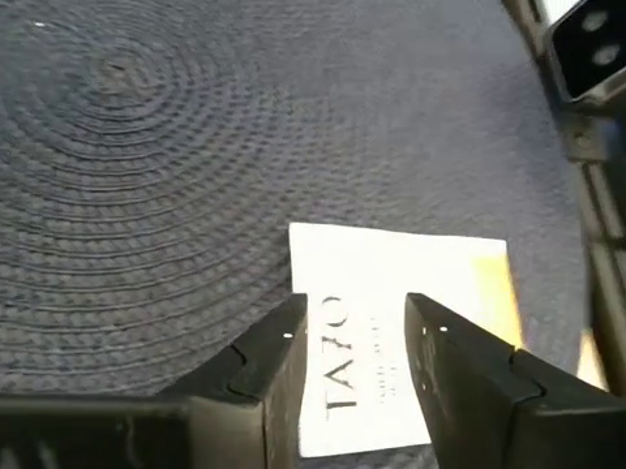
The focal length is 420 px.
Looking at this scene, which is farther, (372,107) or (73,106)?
(372,107)

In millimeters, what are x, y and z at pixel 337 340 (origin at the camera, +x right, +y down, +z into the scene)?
(7, 31, 124)

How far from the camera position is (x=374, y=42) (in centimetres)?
18.5

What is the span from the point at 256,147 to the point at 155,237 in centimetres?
4.7

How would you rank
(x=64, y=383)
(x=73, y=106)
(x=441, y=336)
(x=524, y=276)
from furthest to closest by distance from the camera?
1. (x=524, y=276)
2. (x=73, y=106)
3. (x=64, y=383)
4. (x=441, y=336)

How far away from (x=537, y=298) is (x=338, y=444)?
9.7 cm

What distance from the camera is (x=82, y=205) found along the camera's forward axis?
12.0 cm

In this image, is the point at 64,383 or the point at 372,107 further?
the point at 372,107

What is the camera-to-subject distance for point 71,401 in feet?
0.112

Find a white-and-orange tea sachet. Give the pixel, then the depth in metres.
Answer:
(398, 282), 0.140 metres

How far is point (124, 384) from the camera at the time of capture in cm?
10.7

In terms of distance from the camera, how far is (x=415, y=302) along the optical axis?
0.326 feet

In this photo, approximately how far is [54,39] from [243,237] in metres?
0.091

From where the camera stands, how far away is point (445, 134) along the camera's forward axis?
0.178 meters

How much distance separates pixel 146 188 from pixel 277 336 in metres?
0.073

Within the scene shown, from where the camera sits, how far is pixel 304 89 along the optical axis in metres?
0.163

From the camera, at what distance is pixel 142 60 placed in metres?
0.145

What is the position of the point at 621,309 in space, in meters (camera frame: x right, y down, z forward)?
(0.126, 0.031, 0.173)
